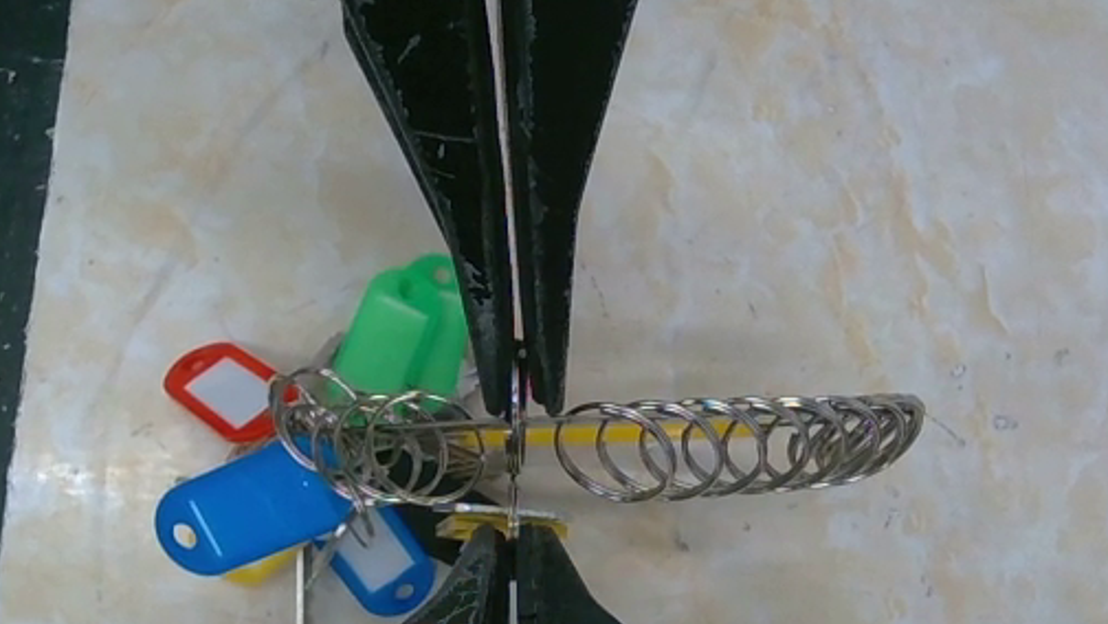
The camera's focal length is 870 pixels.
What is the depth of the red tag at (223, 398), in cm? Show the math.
Physical span ≈ 2.0 cm
Edge pixels: (206, 421), (254, 358)
Span in the image = sqrt((254 - 206)^2 + (421 - 358)^2) = 79 px
Depth = focal length * physical span / span in the image = 870 * 2.0 / 79 = 22.0 cm
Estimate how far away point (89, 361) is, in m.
0.229
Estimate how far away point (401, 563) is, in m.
0.231
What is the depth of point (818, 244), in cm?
29.2
